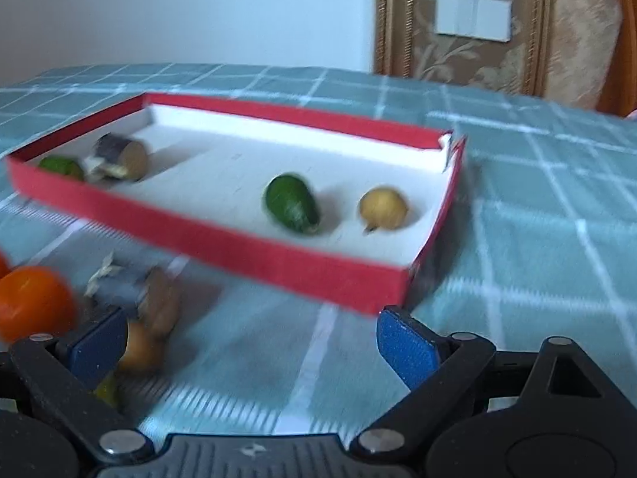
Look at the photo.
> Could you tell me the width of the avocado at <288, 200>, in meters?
About 0.03 m.
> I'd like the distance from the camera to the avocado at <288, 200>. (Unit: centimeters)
About 26 cm.
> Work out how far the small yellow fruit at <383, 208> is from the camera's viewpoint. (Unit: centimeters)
About 25 cm.
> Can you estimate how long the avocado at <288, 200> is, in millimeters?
About 41 mm.
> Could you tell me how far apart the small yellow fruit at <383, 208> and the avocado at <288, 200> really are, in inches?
About 2 in.
